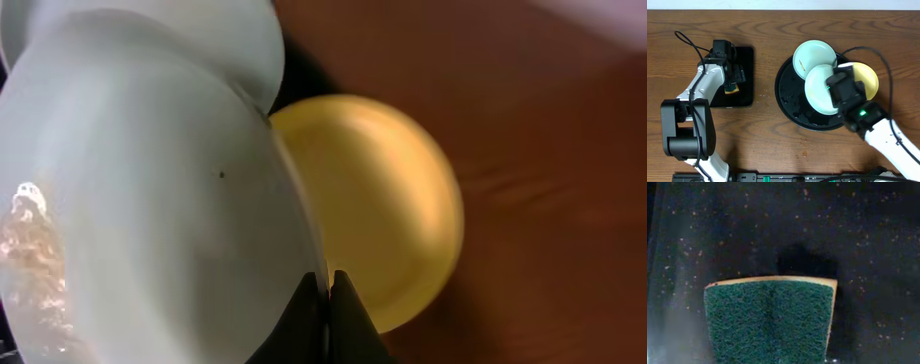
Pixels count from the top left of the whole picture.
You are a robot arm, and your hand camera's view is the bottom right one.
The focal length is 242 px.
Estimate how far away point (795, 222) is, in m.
0.12
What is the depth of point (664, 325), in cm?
12.8
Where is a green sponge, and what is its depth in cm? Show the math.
Position in the image: (769, 352)
Opposite edges: (714, 355), (826, 355)
Span in the image = 826 - 714 = 112 px
Physical span ≈ 5.0 cm
Distance from the camera = focal length × physical span / span in the image = 242 × 5.0 / 112 = 10.8 cm
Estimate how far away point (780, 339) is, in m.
0.10
